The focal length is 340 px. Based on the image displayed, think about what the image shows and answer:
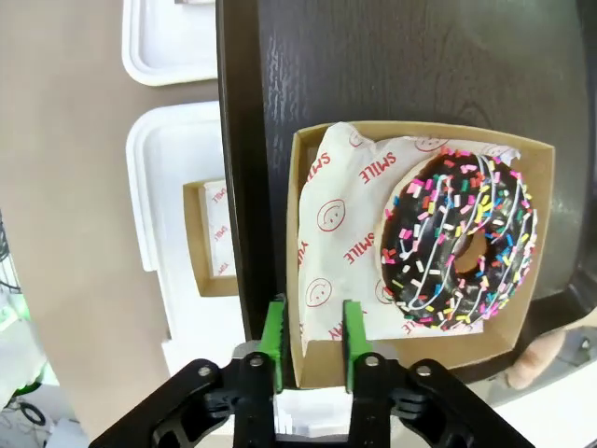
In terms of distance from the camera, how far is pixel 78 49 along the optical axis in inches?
12.07

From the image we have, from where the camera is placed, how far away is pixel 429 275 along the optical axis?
0.476 ft

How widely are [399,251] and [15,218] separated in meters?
0.490

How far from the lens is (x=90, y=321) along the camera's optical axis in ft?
1.341

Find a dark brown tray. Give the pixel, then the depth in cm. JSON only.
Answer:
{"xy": [392, 56], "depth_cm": 16.7}

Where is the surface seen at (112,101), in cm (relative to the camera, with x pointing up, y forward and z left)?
(15.2, 33.2, 21.6)

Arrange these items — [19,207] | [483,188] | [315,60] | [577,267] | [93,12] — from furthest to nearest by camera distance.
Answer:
[19,207], [93,12], [577,267], [315,60], [483,188]

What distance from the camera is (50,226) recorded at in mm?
365

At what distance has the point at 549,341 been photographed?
19.7 centimetres

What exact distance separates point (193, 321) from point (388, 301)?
310 millimetres

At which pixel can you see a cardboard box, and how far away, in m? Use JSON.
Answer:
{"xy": [308, 281], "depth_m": 0.159}

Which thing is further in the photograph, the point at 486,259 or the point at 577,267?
the point at 577,267

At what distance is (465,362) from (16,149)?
535 mm

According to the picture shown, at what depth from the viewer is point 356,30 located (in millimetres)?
162

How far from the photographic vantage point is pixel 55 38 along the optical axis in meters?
0.296

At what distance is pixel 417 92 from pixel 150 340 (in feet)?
1.427

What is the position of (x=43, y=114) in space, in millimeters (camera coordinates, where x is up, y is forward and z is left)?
(149, 323, 323)

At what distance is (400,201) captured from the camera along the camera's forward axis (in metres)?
0.141

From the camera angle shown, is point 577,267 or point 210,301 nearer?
point 577,267
